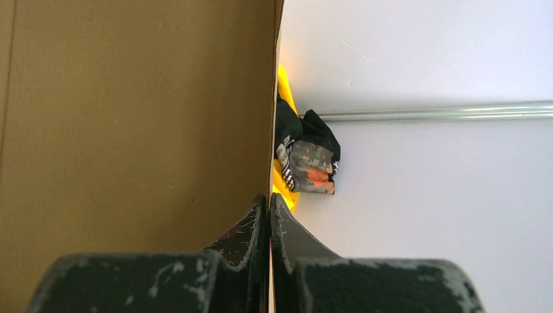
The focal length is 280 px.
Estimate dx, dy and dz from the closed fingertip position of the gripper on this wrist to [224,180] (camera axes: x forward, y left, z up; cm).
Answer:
(4.0, 3.1, 0.5)

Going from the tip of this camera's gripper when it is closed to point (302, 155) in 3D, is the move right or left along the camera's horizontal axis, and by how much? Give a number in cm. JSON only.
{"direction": "right", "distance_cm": 6.7}

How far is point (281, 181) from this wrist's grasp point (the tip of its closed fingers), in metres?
0.490

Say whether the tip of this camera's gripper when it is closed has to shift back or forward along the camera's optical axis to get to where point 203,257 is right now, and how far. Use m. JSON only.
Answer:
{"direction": "back", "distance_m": 0.115}

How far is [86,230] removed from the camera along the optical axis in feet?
0.693

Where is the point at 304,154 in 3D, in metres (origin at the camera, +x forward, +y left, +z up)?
(0.685, -0.067, 0.009)

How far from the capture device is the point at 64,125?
21.6 centimetres

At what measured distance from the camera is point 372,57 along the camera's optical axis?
672mm

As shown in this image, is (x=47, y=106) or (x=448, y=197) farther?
(x=448, y=197)

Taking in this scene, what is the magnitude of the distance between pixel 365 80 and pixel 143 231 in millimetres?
675

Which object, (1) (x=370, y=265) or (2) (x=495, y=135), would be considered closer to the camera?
(1) (x=370, y=265)

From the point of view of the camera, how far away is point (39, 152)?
8.52 inches

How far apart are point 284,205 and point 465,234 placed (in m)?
0.651

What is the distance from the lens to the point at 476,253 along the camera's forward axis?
0.582 metres

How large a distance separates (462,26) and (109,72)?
0.658m

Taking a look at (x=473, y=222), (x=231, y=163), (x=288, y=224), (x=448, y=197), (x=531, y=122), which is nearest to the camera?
(x=288, y=224)

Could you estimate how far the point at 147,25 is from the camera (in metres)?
0.207

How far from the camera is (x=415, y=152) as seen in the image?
748 millimetres

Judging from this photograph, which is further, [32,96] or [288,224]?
[32,96]

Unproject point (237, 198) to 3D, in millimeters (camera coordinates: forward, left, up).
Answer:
(185, 26, -26)

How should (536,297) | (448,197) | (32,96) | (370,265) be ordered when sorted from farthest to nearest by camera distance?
1. (448,197)
2. (536,297)
3. (32,96)
4. (370,265)

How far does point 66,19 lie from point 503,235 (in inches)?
30.99

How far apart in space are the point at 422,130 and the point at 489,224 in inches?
11.34

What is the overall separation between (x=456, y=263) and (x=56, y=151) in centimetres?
69.5

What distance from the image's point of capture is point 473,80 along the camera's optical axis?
683 mm

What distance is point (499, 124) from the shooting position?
73.3 cm

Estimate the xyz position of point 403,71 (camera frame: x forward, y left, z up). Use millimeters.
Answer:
(692, -314, 215)
